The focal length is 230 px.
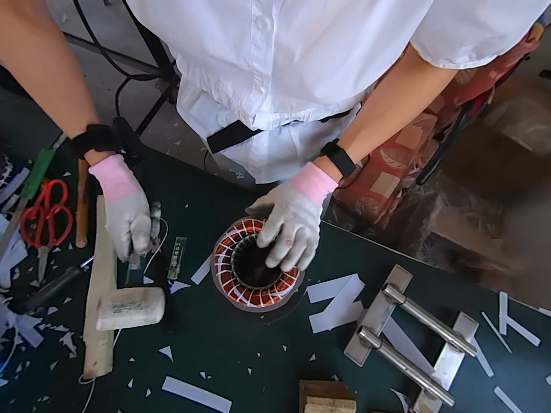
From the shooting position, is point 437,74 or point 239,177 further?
point 239,177

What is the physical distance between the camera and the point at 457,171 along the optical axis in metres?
1.22

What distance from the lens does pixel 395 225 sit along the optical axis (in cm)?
101.7

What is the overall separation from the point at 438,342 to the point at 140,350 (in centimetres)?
55.3

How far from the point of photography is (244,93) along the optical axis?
0.29 m

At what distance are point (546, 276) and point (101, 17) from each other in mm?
2579

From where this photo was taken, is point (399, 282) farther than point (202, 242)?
No

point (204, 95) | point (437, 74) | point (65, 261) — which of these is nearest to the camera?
point (437, 74)

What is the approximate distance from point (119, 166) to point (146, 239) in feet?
0.35

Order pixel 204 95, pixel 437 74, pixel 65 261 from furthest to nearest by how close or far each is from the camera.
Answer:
pixel 65 261
pixel 204 95
pixel 437 74

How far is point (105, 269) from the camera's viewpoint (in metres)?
0.44

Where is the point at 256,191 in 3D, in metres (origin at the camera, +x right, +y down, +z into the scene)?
(-0.049, -0.041, 0.607)

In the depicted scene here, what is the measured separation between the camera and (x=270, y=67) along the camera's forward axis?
0.23 meters

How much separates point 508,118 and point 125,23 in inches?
89.55

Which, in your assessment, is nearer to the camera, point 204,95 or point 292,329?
point 204,95

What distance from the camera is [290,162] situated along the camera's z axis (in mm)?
415

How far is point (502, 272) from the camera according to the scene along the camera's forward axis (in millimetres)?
910

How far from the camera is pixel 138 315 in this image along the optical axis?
0.29 m

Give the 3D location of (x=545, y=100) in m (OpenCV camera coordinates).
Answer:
(1.186, -0.466, 1.020)

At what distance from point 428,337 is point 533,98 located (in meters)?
1.28

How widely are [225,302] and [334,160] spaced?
339 millimetres

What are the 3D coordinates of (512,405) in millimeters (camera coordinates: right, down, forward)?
(421, 353, 412)

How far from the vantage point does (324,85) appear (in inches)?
9.42
